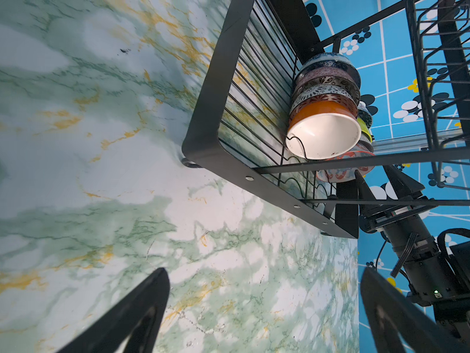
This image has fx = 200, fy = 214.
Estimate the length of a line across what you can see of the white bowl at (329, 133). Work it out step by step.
Physical size ≈ 11.7 cm
Edges: (286, 142), (360, 129)
Size in the image = sqrt((360 - 286)^2 + (142 - 129)^2) = 75 px
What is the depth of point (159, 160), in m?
0.180
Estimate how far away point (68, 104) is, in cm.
13.4
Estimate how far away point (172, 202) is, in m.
0.187
